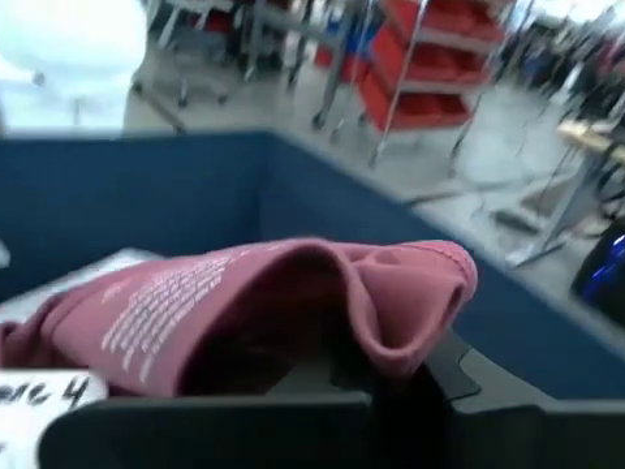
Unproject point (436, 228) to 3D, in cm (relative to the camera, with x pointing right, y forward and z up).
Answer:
(8.0, 26.5, 0.4)

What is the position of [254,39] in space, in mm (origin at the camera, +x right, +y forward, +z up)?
(-493, 3654, 1673)

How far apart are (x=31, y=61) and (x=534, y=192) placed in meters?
3.25

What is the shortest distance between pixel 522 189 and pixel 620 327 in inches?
61.25

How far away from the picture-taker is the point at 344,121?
10.843 feet

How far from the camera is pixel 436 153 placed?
351.8 centimetres

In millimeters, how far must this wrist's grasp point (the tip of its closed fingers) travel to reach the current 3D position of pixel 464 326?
168

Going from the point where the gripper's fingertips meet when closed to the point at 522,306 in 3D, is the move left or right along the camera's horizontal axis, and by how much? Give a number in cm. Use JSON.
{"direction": "right", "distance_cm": 10.0}

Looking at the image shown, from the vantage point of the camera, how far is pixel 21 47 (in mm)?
1335

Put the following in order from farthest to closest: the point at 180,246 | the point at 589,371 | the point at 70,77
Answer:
1. the point at 70,77
2. the point at 180,246
3. the point at 589,371

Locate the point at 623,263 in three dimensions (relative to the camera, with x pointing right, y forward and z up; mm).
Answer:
(1495, 1914, -141)

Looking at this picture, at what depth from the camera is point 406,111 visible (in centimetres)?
301.0

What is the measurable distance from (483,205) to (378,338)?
3031 millimetres

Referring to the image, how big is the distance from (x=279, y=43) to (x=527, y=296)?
4005 millimetres

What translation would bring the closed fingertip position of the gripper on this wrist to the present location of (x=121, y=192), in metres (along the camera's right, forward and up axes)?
(-0.141, 0.173, 0.046)

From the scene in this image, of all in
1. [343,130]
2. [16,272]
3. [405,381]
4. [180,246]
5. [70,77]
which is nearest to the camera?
[405,381]

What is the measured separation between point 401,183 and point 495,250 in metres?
0.80

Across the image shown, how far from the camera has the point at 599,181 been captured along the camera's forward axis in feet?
6.64

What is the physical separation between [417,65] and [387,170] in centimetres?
72.2

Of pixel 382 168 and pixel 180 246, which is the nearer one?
pixel 180 246

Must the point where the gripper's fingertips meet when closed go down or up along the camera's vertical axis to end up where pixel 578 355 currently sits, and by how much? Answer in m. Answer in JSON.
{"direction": "down", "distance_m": 0.043}

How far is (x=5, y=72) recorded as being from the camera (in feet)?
4.69

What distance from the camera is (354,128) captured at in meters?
3.33

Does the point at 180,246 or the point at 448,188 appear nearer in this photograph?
the point at 180,246

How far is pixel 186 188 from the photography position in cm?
30.6

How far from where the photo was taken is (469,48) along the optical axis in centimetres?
299.6
